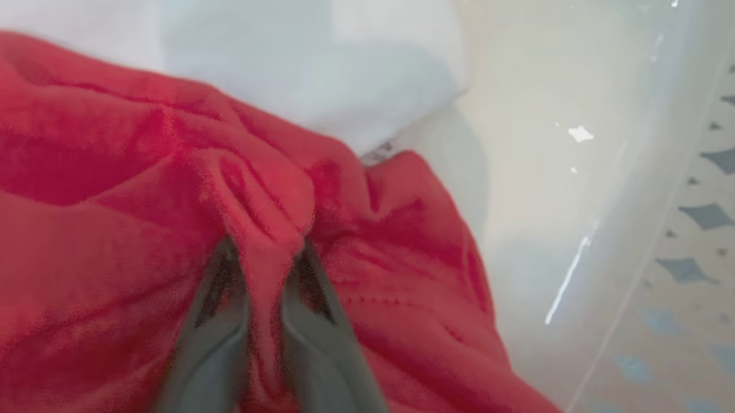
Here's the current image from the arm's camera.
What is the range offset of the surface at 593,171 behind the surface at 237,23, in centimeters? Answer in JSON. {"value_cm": 2.6}
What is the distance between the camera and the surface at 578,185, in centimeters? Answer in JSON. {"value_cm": 13.8}
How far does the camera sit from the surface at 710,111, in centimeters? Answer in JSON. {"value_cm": 12.1}
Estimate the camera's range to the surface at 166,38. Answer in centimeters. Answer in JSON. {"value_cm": 10.6}
